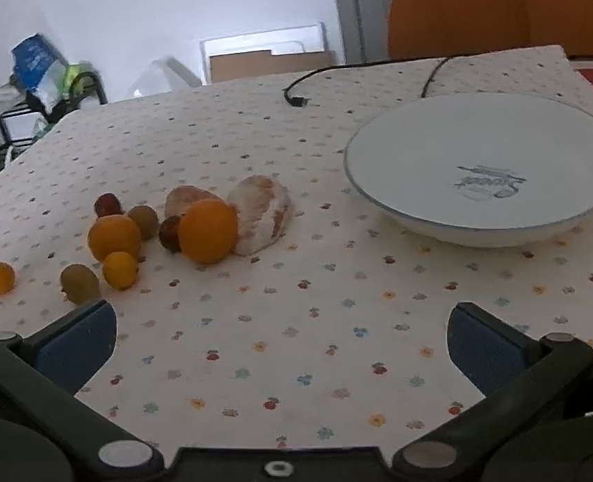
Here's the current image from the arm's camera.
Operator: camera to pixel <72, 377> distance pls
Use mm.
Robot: 103 mm
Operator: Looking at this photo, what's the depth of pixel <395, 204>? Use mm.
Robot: 341 mm
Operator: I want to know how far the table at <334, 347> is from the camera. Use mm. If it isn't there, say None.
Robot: 267 mm
